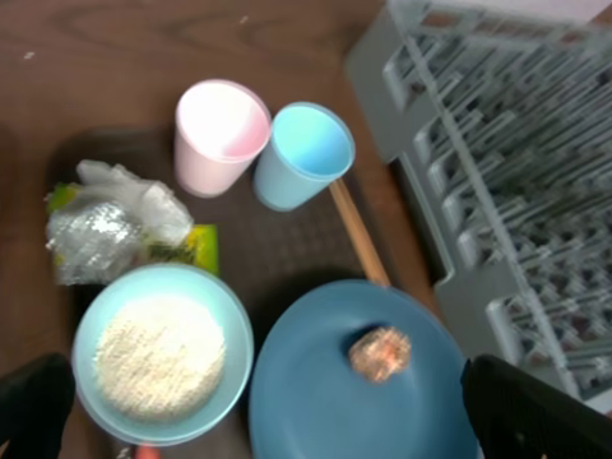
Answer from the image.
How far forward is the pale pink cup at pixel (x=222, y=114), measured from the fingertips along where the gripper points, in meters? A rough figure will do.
0.30 m.
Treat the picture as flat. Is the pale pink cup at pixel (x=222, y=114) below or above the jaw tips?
Above.
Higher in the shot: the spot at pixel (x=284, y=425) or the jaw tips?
The jaw tips.
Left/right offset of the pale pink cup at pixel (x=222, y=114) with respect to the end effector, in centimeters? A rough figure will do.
4 cm left.
